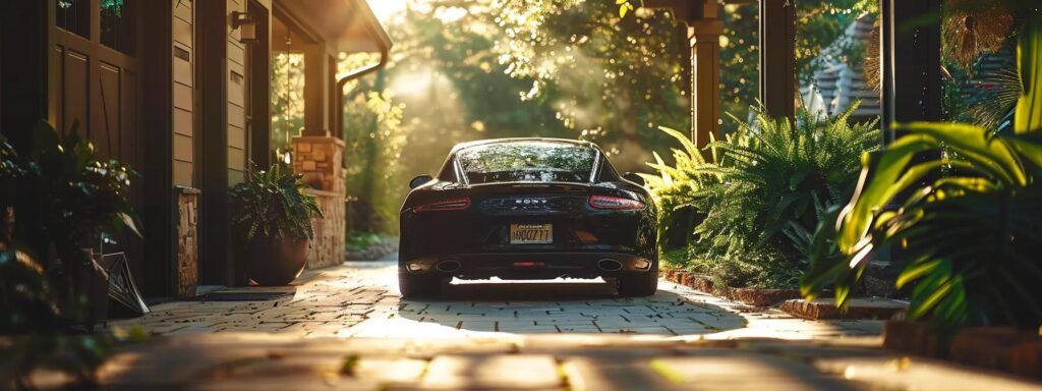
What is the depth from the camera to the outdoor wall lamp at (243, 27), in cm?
1203.9
